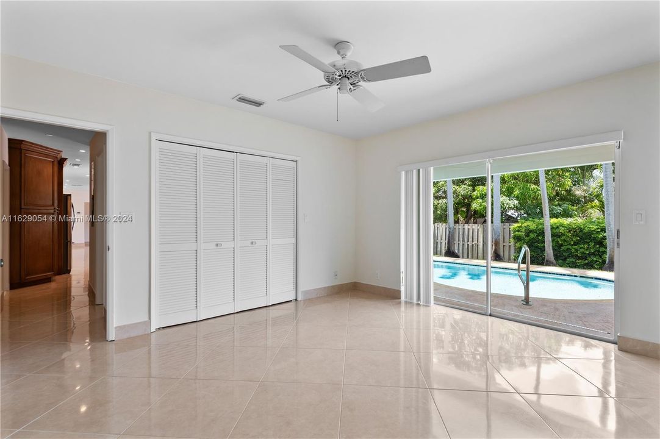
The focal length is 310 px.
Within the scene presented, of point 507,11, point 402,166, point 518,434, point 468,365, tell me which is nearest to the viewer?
point 518,434

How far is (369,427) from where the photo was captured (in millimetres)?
1920

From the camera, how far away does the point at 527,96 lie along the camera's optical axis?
12.3ft

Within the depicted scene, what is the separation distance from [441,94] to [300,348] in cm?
324

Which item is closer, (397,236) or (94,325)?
(94,325)

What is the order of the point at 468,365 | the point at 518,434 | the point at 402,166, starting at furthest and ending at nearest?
the point at 402,166
the point at 468,365
the point at 518,434

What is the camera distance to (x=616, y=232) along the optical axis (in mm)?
3170

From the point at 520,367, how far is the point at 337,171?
3.89m

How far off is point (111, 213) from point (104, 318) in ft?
5.37

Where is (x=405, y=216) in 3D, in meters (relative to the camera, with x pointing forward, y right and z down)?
(5.09, 1.23, -0.04)

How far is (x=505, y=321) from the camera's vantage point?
13.0 ft

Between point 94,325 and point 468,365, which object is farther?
point 94,325

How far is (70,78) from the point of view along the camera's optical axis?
10.1ft

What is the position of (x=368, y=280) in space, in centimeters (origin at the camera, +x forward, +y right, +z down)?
(561, 70, 109)

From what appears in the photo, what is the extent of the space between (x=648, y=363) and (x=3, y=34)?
20.0ft

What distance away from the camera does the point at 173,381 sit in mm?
2463

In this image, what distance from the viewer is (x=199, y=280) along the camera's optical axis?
396 centimetres

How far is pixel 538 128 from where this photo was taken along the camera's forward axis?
3.66 meters

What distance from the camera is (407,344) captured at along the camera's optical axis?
3.21m

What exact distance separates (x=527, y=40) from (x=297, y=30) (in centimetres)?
187

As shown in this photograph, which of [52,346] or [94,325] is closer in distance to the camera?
[52,346]

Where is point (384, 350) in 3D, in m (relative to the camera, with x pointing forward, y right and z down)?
(3.06, 0.54, 1.29)

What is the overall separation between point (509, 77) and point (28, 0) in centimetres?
406
